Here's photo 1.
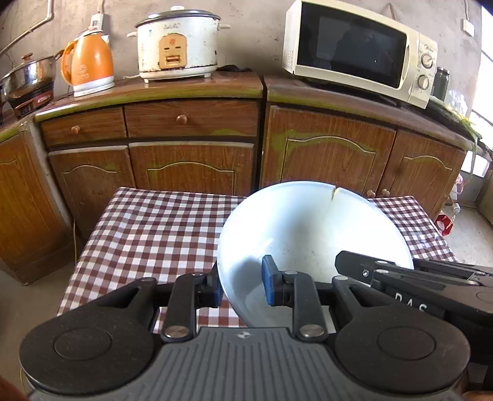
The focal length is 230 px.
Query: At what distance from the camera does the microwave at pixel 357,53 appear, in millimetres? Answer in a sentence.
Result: The camera is separated from the microwave at pixel 357,53 by 460 millimetres.
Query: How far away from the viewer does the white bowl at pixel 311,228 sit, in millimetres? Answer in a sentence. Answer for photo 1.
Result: The z-distance from the camera to the white bowl at pixel 311,228 is 179 millimetres.
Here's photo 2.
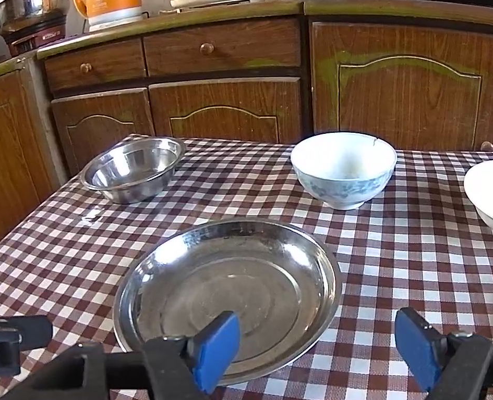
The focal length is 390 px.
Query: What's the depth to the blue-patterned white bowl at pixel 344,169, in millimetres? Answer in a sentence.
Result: The blue-patterned white bowl at pixel 344,169 is at a depth of 520 millimetres.
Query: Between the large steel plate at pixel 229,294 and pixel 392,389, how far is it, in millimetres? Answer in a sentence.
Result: From pixel 392,389 to the large steel plate at pixel 229,294 it is 185 millimetres.
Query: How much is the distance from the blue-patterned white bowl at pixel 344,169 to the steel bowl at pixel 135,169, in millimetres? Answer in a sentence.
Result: The distance of the blue-patterned white bowl at pixel 344,169 from the steel bowl at pixel 135,169 is about 337 millimetres.
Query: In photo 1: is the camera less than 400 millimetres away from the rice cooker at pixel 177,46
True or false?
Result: False
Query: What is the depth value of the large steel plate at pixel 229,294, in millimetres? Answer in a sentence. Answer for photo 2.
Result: Relative to the camera, the large steel plate at pixel 229,294 sits at a depth of 381 millimetres.
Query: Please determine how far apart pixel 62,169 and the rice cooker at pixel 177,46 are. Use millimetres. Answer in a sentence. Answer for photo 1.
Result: In the real scene, pixel 62,169 and the rice cooker at pixel 177,46 are separated by 588 millimetres, point to point.
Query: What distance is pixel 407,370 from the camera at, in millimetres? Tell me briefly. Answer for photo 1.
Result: In camera coordinates, pixel 407,370 has a depth of 38 millimetres.
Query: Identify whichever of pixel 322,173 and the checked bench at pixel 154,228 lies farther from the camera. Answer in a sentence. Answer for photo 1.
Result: Comparing how far pixel 322,173 and the checked bench at pixel 154,228 are from the camera, the farther is pixel 322,173.
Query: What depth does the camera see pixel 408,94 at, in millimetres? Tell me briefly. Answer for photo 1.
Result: Pixel 408,94 has a depth from the camera of 501 millimetres.
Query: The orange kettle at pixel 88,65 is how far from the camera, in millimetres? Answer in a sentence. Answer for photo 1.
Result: The z-distance from the camera to the orange kettle at pixel 88,65 is 519 millimetres.
